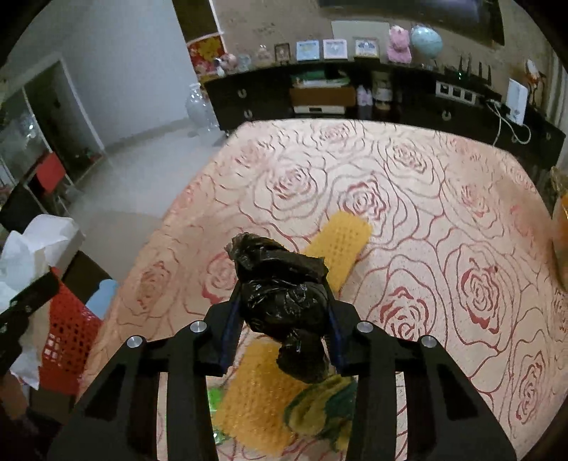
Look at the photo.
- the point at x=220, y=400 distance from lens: 12cm
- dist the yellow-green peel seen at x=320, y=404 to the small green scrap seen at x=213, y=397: 8cm
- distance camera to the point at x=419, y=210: 22cm
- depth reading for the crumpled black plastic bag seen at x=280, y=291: 9cm
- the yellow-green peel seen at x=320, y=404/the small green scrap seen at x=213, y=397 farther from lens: the small green scrap
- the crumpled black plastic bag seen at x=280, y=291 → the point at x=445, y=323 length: 15cm
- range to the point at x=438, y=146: 29cm
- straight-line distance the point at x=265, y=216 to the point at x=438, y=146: 33cm
